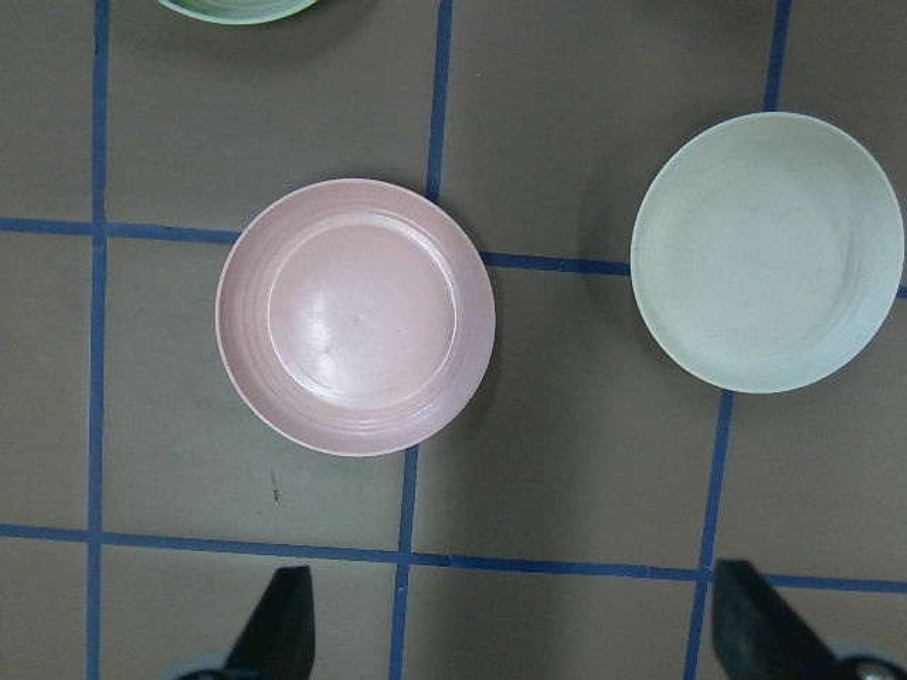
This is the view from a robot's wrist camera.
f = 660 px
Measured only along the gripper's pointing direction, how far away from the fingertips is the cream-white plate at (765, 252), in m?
0.35m.
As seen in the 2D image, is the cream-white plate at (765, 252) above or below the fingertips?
Above.
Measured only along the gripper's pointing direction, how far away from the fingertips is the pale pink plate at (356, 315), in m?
0.34m.
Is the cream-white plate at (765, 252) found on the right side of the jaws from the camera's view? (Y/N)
Y.
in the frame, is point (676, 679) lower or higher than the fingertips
Lower.
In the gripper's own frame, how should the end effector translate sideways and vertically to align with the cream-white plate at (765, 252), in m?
Right by 0.22m / up by 0.09m.
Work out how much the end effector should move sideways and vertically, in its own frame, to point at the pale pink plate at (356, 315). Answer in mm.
Left by 91mm / up by 40mm.
